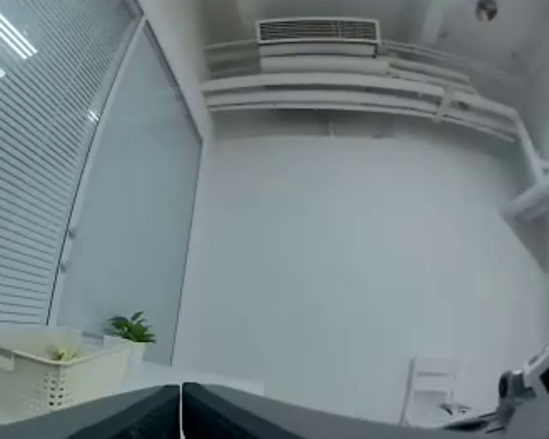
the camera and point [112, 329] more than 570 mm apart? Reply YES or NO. YES
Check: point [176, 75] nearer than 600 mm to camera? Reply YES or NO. NO
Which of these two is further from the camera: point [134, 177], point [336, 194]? point [336, 194]
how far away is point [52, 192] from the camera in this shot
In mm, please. 516
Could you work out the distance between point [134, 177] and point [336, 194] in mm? 1549
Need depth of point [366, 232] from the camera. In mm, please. 1984
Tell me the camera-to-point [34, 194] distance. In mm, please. 452
